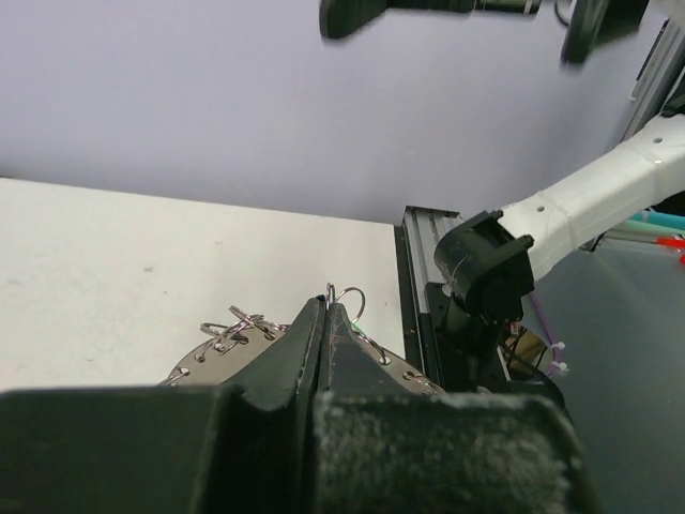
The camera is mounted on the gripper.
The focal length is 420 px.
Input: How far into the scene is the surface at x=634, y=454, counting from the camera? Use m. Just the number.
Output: 0.389
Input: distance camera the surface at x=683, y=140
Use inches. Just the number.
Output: 13.9
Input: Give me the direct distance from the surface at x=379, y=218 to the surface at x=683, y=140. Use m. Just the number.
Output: 0.441
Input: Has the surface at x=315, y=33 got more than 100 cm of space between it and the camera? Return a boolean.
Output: False
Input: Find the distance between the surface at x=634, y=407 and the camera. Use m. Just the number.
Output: 0.434
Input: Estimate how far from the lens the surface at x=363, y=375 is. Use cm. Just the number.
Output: 8.3
